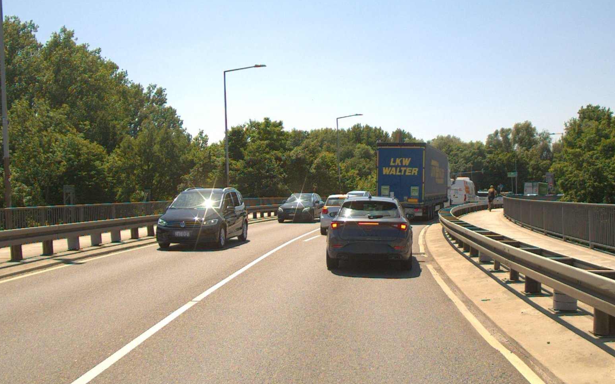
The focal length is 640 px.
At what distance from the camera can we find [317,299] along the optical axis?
9.39 m

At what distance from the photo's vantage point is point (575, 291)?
6.44 m

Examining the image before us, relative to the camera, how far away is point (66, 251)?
1639 centimetres

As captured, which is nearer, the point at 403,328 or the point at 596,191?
the point at 403,328

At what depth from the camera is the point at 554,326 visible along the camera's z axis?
688cm

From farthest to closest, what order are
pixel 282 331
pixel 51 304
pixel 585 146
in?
pixel 585 146 > pixel 51 304 > pixel 282 331

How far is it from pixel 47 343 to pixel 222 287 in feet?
13.5

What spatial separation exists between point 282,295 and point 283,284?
113cm

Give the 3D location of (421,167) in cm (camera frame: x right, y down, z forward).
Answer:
(593, -124, 3321)

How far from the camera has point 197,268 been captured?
13356mm

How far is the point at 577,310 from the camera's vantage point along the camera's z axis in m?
7.46

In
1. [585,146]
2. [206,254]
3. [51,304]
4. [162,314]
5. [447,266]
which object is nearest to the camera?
[162,314]

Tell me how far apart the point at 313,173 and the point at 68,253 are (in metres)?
47.7

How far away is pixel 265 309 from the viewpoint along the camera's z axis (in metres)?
8.49

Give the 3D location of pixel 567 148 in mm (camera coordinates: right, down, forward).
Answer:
(29578, -4672, 72457)

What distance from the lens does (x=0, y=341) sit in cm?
687

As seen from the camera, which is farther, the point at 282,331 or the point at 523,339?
the point at 282,331

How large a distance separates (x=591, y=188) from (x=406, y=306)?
2486 inches

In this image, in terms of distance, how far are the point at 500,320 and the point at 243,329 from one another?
118 inches

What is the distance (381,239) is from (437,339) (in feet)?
16.7

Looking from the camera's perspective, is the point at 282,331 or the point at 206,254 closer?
the point at 282,331

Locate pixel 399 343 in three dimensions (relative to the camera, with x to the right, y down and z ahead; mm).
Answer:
(947, 1494, 6588)

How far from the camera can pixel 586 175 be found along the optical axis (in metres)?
67.0
